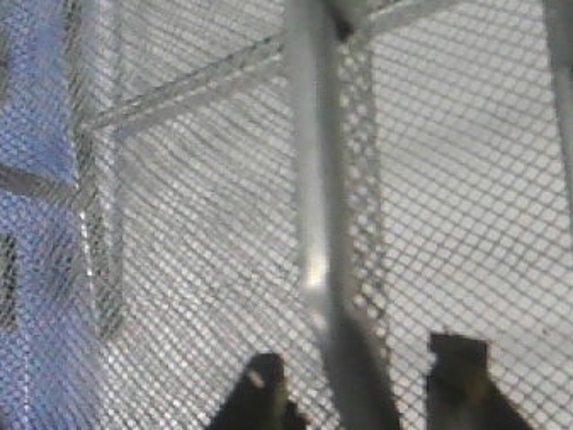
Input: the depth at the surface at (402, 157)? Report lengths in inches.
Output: 10.0 in
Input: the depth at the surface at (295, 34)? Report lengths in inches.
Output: 3.7 in
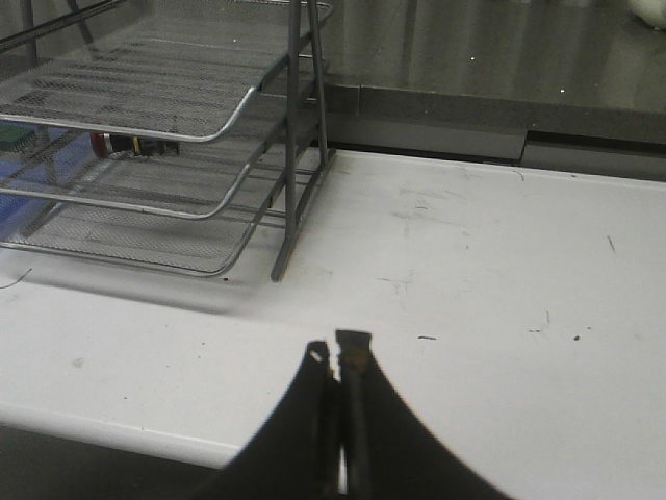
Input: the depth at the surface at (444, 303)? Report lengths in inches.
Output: 19.0 in
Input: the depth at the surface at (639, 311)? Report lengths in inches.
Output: 18.9 in
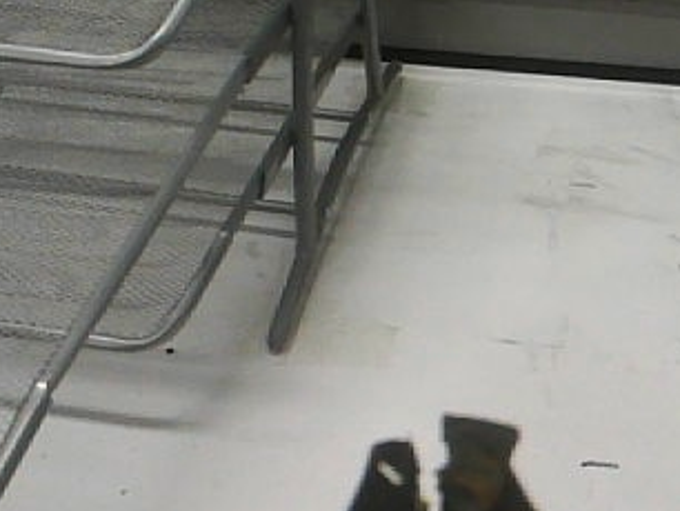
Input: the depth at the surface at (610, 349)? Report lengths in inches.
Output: 19.8 in
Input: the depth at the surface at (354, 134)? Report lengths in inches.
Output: 24.9 in
